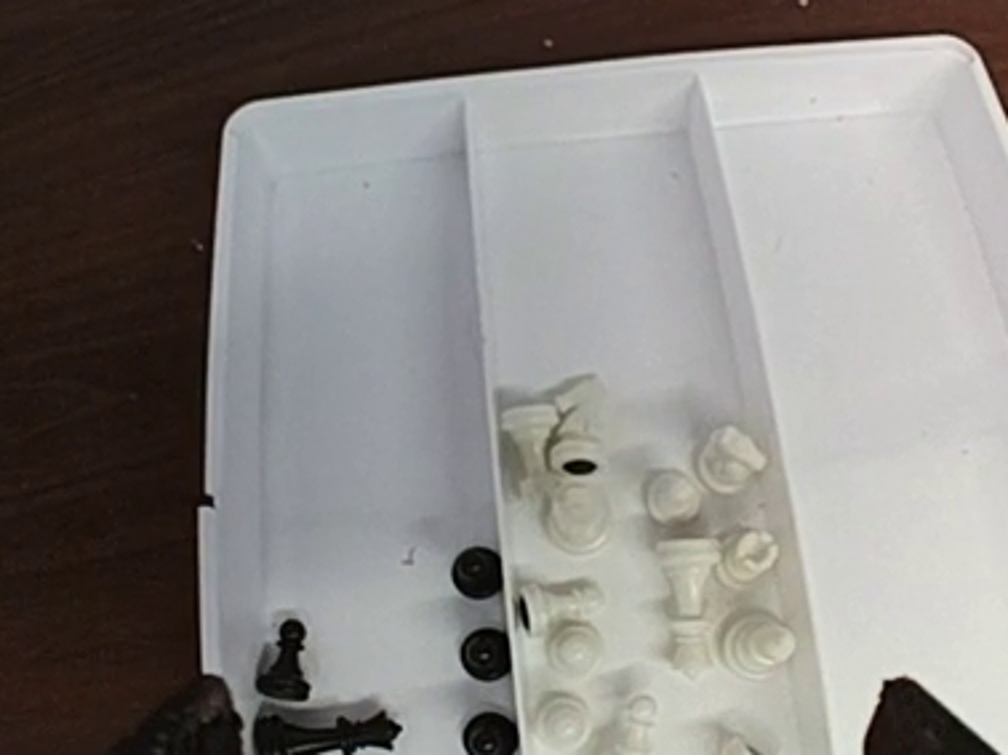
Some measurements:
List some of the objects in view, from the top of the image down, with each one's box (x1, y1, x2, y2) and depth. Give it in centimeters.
1. white chess piece: [693, 427, 768, 494], 25.1 cm
2. white chess piece: [643, 470, 704, 526], 26.2 cm
3. white chess piece: [715, 528, 781, 590], 23.9 cm
4. black chess piece: [451, 547, 501, 600], 25.5 cm
5. white chess piece: [517, 579, 603, 638], 24.1 cm
6. white chess piece: [717, 611, 797, 680], 23.5 cm
7. black chess piece: [256, 619, 312, 702], 23.3 cm
8. white chess piece: [544, 622, 605, 678], 24.3 cm
9. white chess piece: [533, 691, 592, 752], 23.3 cm

